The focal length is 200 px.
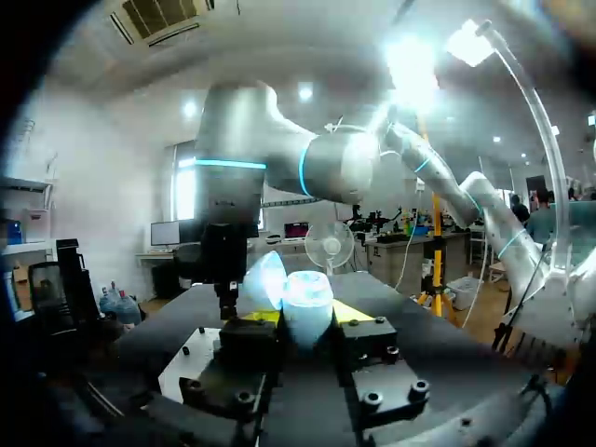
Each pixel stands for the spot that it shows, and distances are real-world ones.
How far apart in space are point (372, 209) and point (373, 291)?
7.989ft

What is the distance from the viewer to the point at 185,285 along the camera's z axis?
98.35 inches

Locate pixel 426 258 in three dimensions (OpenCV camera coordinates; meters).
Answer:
(1.137, 0.292, 1.608)

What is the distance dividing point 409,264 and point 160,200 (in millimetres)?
3521

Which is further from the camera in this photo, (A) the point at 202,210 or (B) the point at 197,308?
(B) the point at 197,308

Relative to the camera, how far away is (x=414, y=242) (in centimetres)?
153.7

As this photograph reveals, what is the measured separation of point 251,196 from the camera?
0.227m

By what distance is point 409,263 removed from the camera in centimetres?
157.7

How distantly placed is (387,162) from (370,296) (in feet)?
9.364

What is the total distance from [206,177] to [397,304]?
1.510 ft

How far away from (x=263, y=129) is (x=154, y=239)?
117.56 inches

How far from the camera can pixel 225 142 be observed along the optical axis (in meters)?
0.185

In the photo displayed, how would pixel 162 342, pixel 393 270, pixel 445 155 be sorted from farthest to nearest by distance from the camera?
pixel 445 155 > pixel 393 270 > pixel 162 342

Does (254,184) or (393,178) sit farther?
(393,178)

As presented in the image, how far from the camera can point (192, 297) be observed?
0.531 m

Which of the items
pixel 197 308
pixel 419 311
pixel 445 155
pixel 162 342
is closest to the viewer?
pixel 162 342

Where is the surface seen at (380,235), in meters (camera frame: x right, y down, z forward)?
(0.724, 0.073, 1.834)

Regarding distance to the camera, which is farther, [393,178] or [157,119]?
[393,178]

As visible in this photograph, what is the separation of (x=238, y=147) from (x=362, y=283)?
1.820 ft

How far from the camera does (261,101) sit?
0.616 ft

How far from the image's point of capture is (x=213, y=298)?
53.6 centimetres

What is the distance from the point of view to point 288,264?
7.724 ft

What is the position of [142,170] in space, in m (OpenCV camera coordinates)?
(-2.519, -0.870, 2.114)
